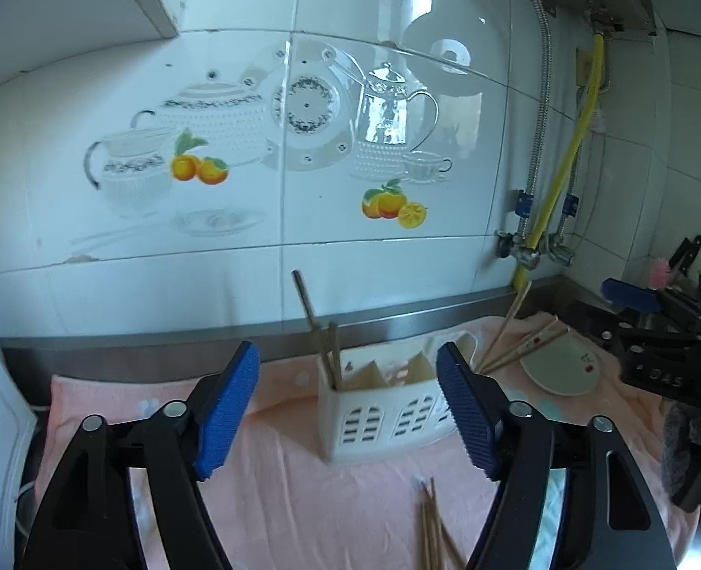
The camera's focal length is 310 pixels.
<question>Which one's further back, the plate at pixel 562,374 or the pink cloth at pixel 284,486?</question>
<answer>plate</answer>
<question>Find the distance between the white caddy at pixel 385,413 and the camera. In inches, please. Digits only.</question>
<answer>12.0</answer>
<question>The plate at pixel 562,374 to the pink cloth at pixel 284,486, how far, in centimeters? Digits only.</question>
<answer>51.3</answer>
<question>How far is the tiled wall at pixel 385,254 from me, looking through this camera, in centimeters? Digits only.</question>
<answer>42.3</answer>
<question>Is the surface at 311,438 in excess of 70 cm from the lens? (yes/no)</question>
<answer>no</answer>
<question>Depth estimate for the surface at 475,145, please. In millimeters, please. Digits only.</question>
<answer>392</answer>
